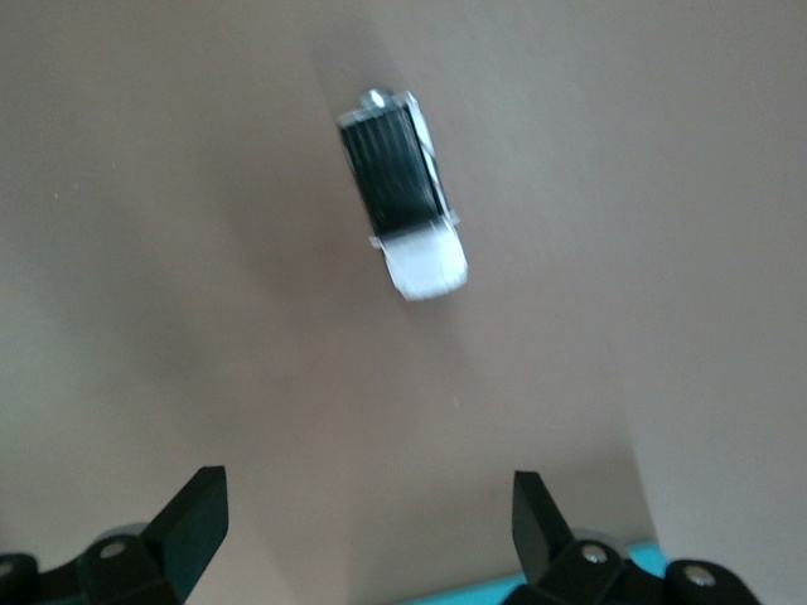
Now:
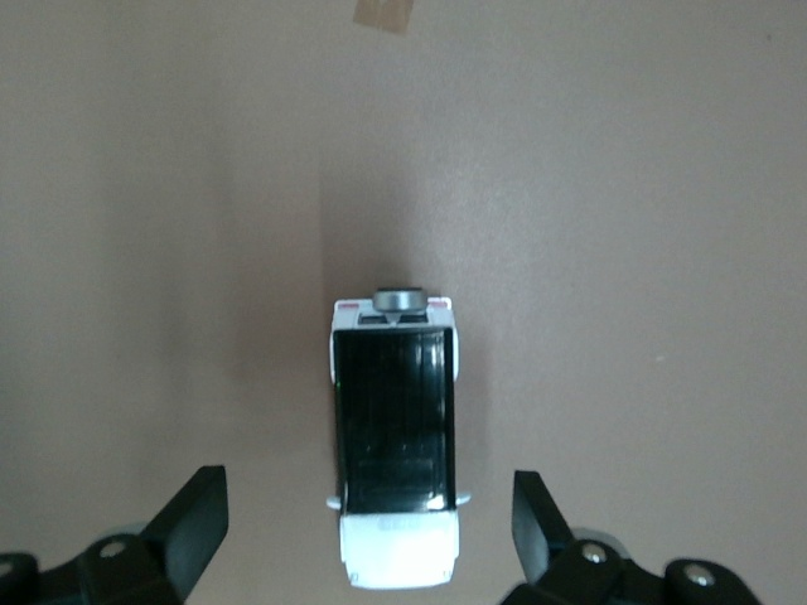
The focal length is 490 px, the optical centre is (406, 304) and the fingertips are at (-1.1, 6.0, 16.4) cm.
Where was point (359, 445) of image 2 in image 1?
[375, 193]
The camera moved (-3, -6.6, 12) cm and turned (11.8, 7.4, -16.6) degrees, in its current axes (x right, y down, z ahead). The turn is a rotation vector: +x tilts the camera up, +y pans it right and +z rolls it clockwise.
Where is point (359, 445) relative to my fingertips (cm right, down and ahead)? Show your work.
In image 1: (375, 193)
Lens distortion: small
With the camera's turn undone = (375, 193) rotated by (-11.8, -7.4, 16.6) degrees = (331, 281)
Parallax in y = 281 - 445 = -164 px
Pixels from centre = 281 - 304 = -23 px
Depth = (focal length · move down - pixels from centre · move ahead) / parallax = (490 · (-6.6) - (-23) · 12) / (-164) = (-3234 - (-276)) / (-164) = -2958 / (-164) = 18.0 cm
Right of the camera = (x - centre x) · depth / focal length = (359 - 406) · 18.0 / 490 = -1.7 cm
Down from the camera = (y - centre y) · depth / focal length = (445 - 304) · 18.0 / 490 = 5.2 cm
Offset = (right, down, depth) - fingertips = (-1.7, 5.2, 18.0) - (-1.1, 6.0, 16.4) = (-0.6, -0.8, 1.6) cm
Between the fingers? no
